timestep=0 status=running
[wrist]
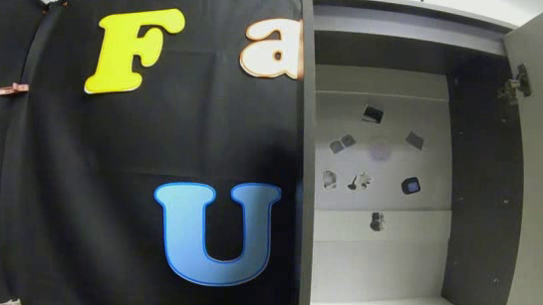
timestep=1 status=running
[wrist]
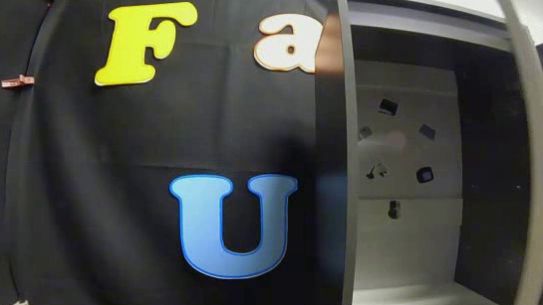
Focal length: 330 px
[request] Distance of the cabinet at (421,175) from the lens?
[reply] roughly 28.4 inches
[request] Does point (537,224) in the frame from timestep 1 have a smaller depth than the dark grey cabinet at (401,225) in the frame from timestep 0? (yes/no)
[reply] yes
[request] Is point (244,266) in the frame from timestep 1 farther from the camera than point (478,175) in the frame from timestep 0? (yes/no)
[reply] yes
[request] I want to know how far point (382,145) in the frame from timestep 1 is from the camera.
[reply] roughly 29.0 inches
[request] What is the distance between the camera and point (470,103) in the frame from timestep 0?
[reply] roughly 24.4 inches
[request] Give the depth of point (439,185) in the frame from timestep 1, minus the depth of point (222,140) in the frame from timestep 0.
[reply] -4.5 inches
